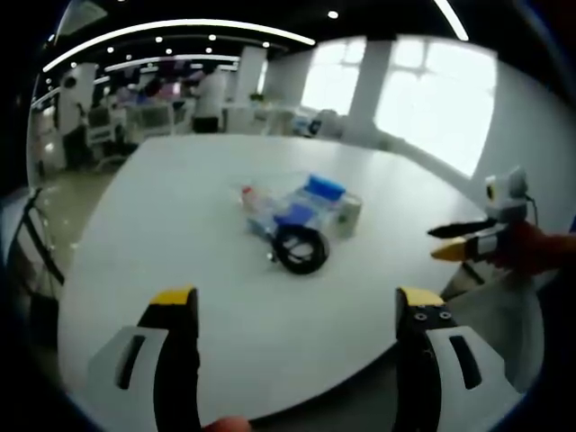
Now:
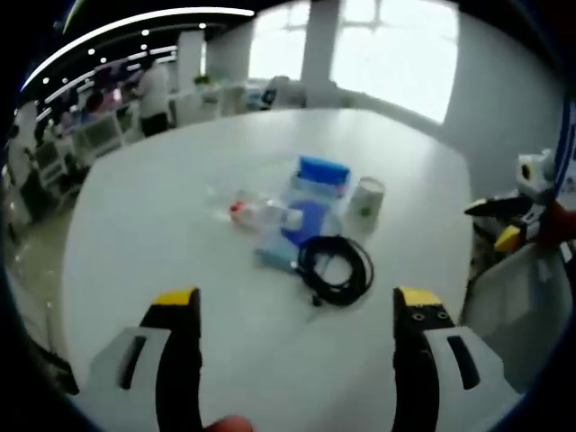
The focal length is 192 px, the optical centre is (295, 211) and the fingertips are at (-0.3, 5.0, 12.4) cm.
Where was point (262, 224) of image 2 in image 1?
[260, 208]
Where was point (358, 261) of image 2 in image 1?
[322, 248]
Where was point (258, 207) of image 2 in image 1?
[261, 196]
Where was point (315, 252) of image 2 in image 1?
[290, 233]
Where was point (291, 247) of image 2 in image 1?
[274, 225]
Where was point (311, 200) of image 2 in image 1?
[306, 205]
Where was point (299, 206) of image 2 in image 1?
[293, 205]
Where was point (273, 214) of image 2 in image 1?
[269, 203]
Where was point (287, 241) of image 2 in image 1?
[274, 223]
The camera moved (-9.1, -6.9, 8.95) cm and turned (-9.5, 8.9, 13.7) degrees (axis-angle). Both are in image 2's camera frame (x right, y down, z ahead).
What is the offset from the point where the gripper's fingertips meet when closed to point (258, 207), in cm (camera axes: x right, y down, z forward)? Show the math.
Same point in image 1: (261, 196)
Lens distortion: small
Corrected for the turn = (261, 196) rotated by (9.5, -8.9, -13.7) degrees = (221, 175)
Shift in x = 221 − 258 = -37 px
Pixels from centre = 221 − 295 = -74 px
Depth = (focal length × move right − pixels from centre × move ahead) / shift = (192 × (-9.1) − (-74) × 8.95) / (-37) = (-1747.2 − (-662.3)) / (-37) = -1084.9 / (-37) = 29.3 cm
Right of the camera = (x − centre x) × depth / focal length = (258 − 295) × 29.3 / 192 = -5.6 cm
Down from the camera = (y − centre y) × depth / focal length = (207 − 211) × 29.3 / 192 = -0.6 cm
From the fingertips = (right, down, depth) − fingertips = (-5.6, -0.6, 29.3) − (-0.3, 5.0, 12.4) = (-5.3, -5.6, 16.9) cm
Between the fingers? no
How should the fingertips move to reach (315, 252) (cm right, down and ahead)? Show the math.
Same point in image 1: (290, 233)
Lens distortion: small
Corrected for the turn = (290, 233) rotated by (9.5, -8.9, -13.7) degrees = (262, 206)
Shift in x = 262 − 315 = -53 px
Pixels from centre = 262 − 295 = -33 px
Depth = (focal length × move right − pixels from centre × move ahead) / shift = (192 × (-9.1) − (-33) × 8.95) / (-53) = (-1747.2 − (-295.35)) / (-53) = -1451.85 / (-53) = 27.4 cm
Right of the camera ≈ 3.0 cm
Down from the camera ≈ 6.0 cm
From the fingertips = (right, down, depth) − fingertips = (3.0, 6.0, 27.4) − (-0.3, 5.0, 12.4) = (3.3, 1.0, 15.0) cm
Between the fingers? no
